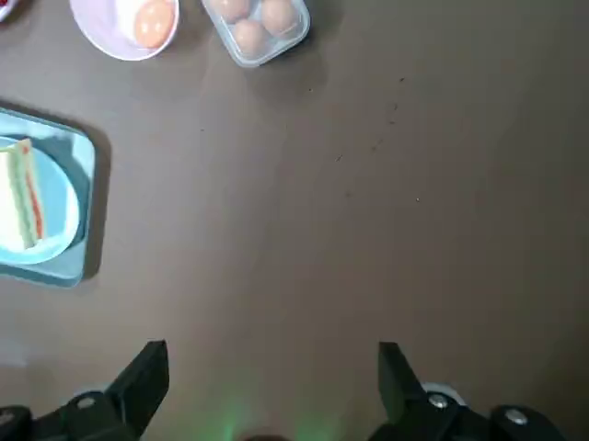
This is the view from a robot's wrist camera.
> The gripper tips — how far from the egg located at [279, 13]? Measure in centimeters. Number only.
36.5
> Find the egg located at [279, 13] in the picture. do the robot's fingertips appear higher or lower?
lower
